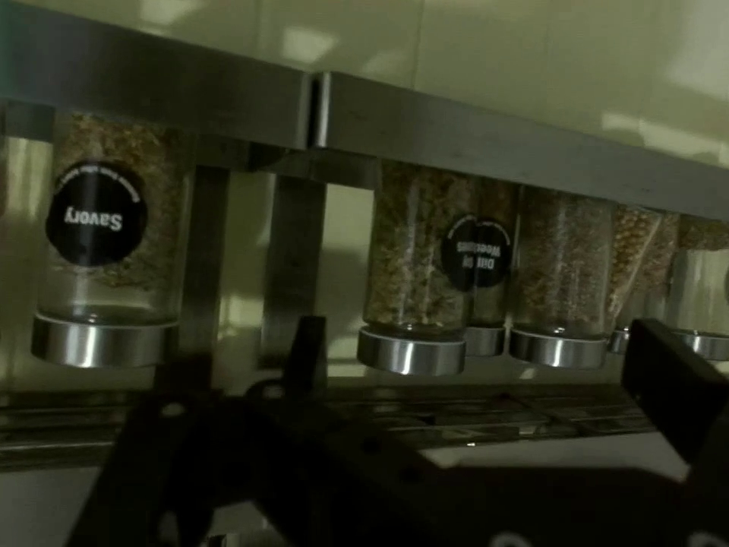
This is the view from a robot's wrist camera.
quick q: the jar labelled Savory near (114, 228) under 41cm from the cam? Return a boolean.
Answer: true
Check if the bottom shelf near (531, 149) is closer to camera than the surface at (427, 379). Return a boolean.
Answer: true
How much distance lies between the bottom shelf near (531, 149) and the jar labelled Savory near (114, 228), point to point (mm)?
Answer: approximately 154mm
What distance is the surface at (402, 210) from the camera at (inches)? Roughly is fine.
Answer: approximately 9in
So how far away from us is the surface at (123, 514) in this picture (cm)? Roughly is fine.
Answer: approximately 8cm
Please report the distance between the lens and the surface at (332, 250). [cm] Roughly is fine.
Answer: approximately 28cm
